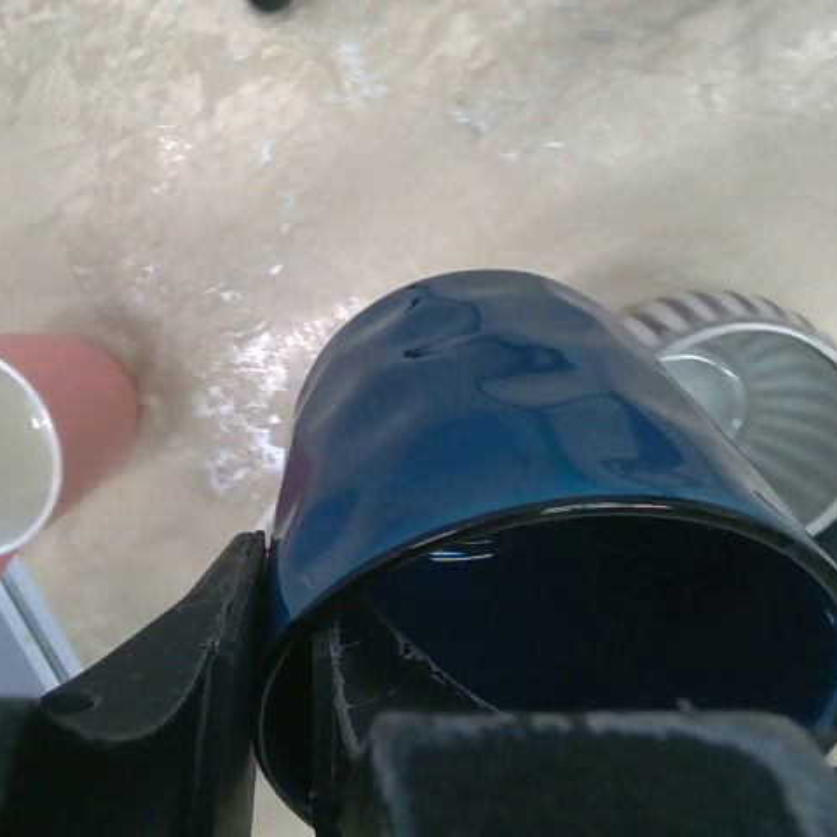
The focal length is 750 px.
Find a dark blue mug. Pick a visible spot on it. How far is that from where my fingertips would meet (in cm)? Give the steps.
Where the fingertips would meet: at (288, 548), depth ≈ 14.8 cm
Dark blue mug: at (525, 497), depth ≈ 9.4 cm
Ahead = object depth - fingertip depth = 9.4 - 14.8 = -5.4 cm
Right of the fingertips ≈ 3.3 cm
Down from the fingertips ≈ -1.5 cm
Total distance = √(ahead² + right² + down²) = √((-5.4)² + 3.3² + (-1.5)²) = 6.5 cm
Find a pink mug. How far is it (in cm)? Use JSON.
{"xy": [0, 410], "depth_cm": 32.5}
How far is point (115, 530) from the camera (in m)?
0.387
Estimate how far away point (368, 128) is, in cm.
32.9
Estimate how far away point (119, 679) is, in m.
0.077
